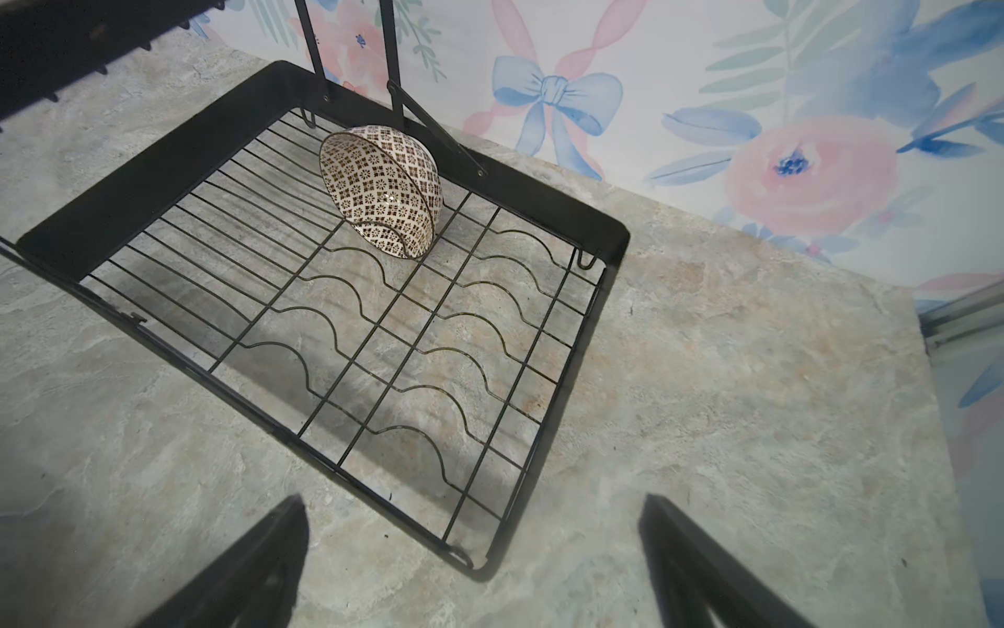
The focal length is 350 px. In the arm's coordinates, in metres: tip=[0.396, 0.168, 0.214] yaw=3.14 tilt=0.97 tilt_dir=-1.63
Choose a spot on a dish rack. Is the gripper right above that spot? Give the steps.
Dish rack: at (402, 367)
Spot straight below the gripper: (448, 518)
Offset right in the image ≈ -0.043 m
Offset up in the image ≈ 0.109 m
Image right, in the arm's axes = (cos(yaw), sin(yaw)) = (cos(3.14), sin(3.14)) = (-1.000, 0.002)
Image up, in the arm's axes = (-sin(yaw), cos(yaw)) = (-0.002, -1.000)
Move = offset right · image right + offset up · image up = -0.043 · (-1.000, 0.002) + 0.109 · (-0.002, -1.000) = (0.043, -0.109) m
Goal = tip + move = (0.396, 0.168) + (0.043, -0.109) = (0.439, 0.059) m
Distance to move = √(0.043² + (-0.109)²) = 0.117 m
Lined up (within 0.02 m)? 0.117 ≥ 0.02, so no
